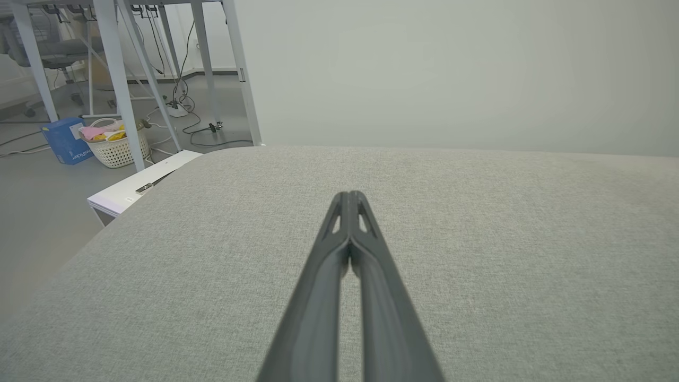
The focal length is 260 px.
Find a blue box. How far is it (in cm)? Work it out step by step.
Position in the image: (71, 150)
Opposite edges: (61, 119), (75, 163)
Apparent span = √((75 - 61)² + (163 - 119)²) = 46 px
Real span ≈ 22.6 cm
Distance from the camera = focal length × real span / apparent span = 260 × 22.6 / 46 = 127.7 cm
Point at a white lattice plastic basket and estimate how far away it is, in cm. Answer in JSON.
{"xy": [112, 152], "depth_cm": 117.9}
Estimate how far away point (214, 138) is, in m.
1.483
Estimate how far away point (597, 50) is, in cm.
51.7
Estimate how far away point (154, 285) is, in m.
0.242
